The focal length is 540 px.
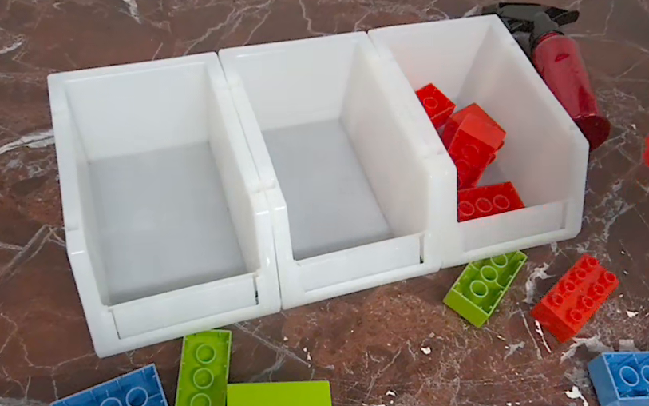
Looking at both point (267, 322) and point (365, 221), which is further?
point (365, 221)

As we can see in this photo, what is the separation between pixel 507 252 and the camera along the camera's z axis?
1.378ft

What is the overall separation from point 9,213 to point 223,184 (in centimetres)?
16.3

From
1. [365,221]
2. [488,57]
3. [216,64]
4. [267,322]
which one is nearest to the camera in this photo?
[267,322]

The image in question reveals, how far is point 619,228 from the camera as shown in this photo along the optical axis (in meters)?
0.479

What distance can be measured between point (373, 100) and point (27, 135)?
0.932 feet

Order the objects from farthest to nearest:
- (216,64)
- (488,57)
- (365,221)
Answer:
(488,57)
(365,221)
(216,64)

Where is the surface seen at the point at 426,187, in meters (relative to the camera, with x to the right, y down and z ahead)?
(0.068, -0.008, 0.377)

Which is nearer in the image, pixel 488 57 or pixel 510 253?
pixel 510 253

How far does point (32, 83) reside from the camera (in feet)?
1.547

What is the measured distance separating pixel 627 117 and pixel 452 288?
300 mm

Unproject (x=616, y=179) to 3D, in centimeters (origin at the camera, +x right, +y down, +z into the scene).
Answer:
(26.2, -1.6, 51.2)

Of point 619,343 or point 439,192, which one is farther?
point 619,343

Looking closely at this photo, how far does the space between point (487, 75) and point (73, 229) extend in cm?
36.2

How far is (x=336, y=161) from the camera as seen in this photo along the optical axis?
1.539ft

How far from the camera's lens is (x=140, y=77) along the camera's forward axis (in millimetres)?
391

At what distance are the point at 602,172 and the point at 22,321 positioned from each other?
497 mm

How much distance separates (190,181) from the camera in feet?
1.421

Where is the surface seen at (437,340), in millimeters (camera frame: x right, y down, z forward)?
(81, 95, 390)

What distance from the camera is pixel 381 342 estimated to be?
38.2cm

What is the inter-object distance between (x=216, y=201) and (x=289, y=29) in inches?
8.61

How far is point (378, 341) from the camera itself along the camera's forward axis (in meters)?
0.382

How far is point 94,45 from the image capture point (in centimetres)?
51.0
